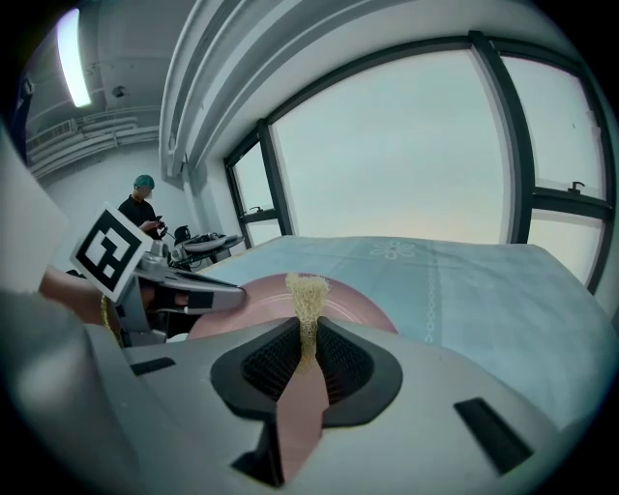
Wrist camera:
- If I'm looking through this camera, how far away is the point at (419, 270), in cm? Leave out the unit.
= 33
- How far from the camera would you say the point at (361, 203) is, in cm? Leave out the unit.
= 92
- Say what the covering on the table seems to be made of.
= It seems to be made of fabric or a thin, cloth-like plastic.
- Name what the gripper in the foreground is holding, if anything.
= A pale yellow, sponge-like piece
- Let me know whether the point at (382, 220) is farther from the camera than 200 cm. Return a boolean.
= False
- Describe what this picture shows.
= A gripper holds a pale yellow, sponge-like piece over a pink plate on a light blue covered table, with another gripper to the left, large windows behind, and a person standing in the background.
- depth of the yellow sponge seen at (308, 292)
Answer in cm. Leave out the unit.
= 11
